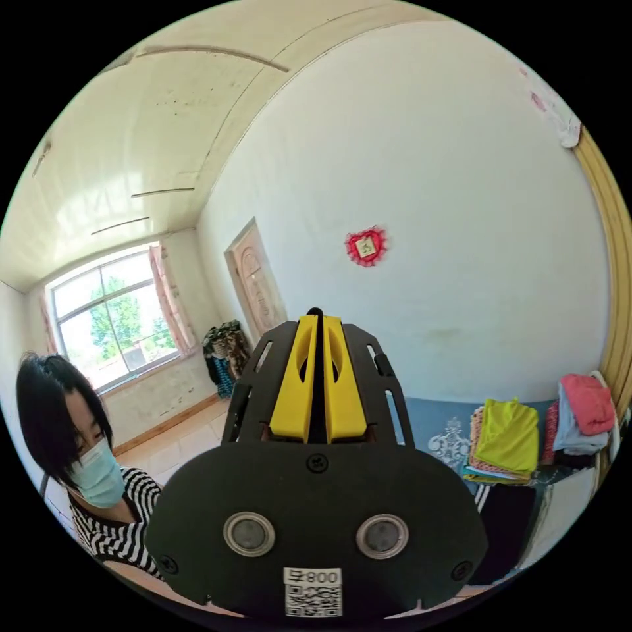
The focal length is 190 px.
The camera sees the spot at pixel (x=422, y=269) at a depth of 90.3 centimetres.
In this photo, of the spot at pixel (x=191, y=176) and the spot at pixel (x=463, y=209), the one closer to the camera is the spot at pixel (x=463, y=209).
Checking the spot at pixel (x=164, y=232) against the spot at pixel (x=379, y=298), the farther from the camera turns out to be the spot at pixel (x=164, y=232).
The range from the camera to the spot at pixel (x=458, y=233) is 71.6 centimetres.
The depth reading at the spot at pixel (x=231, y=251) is 232.8 centimetres.
